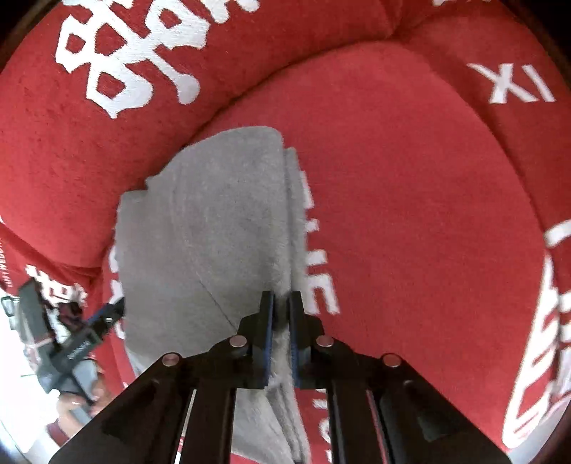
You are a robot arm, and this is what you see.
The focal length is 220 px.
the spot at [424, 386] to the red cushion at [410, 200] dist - 100 mm
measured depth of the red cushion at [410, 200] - 112 mm
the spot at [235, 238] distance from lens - 137 mm
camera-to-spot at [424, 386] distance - 49 mm
